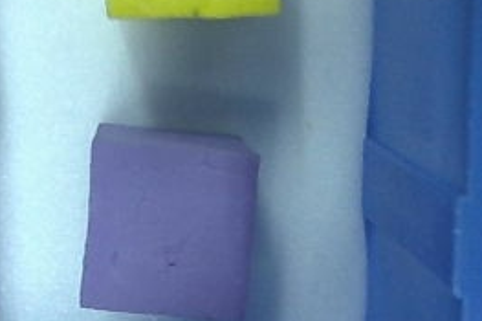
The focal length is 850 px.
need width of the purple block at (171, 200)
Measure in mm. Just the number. 58
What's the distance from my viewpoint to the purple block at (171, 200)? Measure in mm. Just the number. 301
